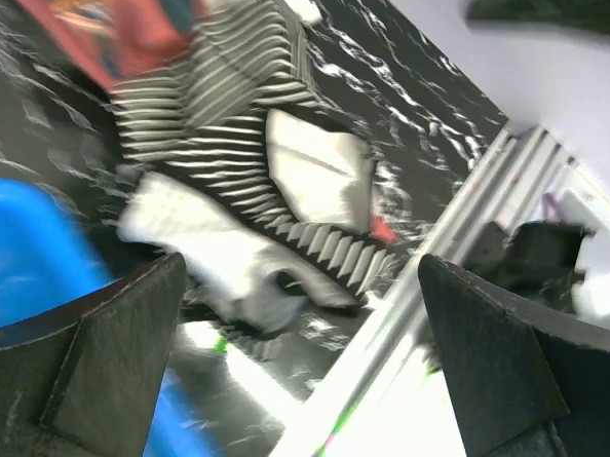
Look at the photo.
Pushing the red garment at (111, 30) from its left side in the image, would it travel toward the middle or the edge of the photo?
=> the middle
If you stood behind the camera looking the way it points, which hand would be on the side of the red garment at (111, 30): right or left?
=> left
